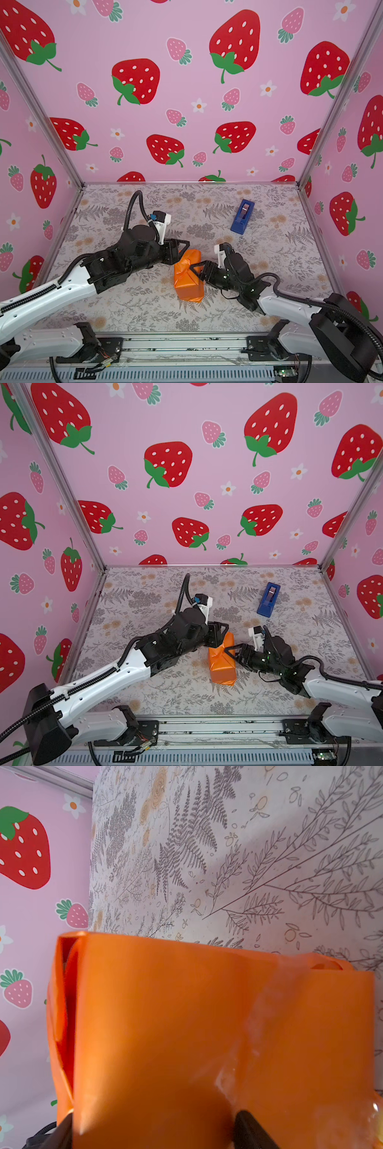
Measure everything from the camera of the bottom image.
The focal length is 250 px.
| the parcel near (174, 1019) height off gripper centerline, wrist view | up: 1.7 inches |
